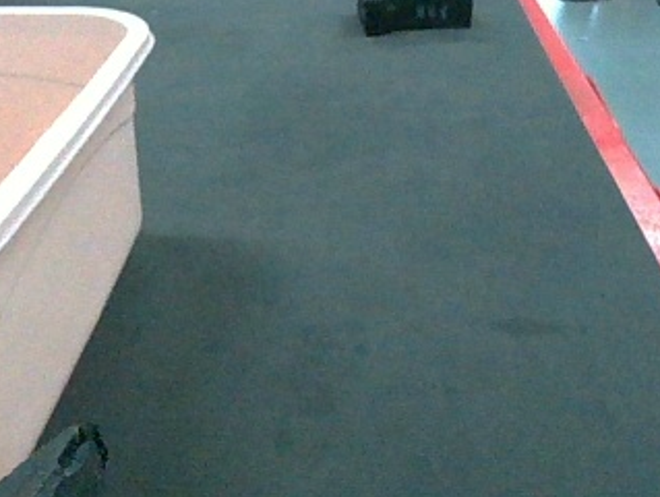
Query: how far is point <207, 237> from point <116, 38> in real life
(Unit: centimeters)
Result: Looks like 15 cm.
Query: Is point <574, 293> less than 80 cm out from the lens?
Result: yep
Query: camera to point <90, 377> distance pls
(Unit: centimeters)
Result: 45 cm, roughly.
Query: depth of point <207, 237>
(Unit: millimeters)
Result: About 583 mm.
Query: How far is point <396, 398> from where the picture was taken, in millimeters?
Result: Roughly 433 mm.
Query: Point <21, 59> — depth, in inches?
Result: Its depth is about 21 in.
